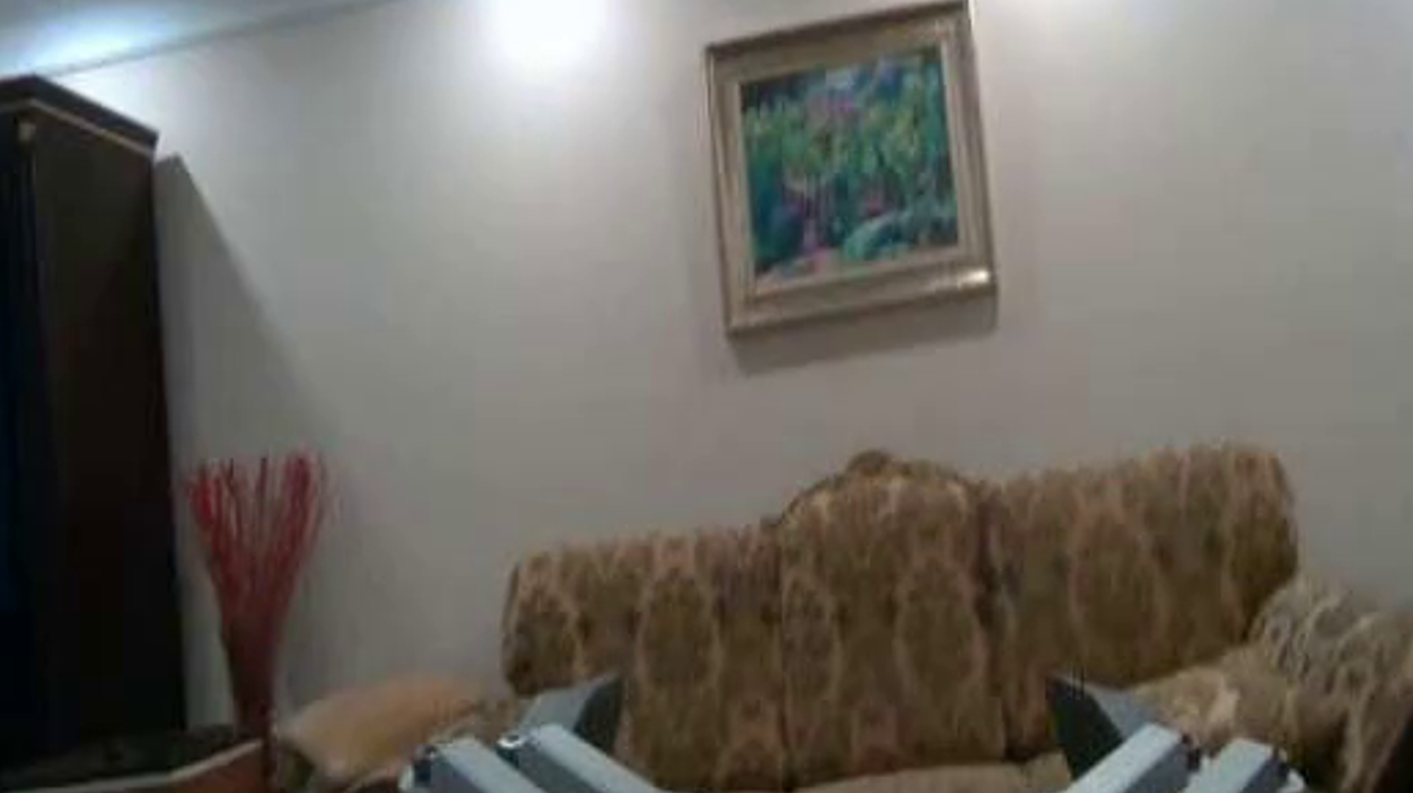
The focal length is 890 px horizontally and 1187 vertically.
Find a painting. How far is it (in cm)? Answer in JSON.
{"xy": [851, 166], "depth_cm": 266.1}
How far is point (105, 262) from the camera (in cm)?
264.2
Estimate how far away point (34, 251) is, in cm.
245.1
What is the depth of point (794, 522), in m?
2.391
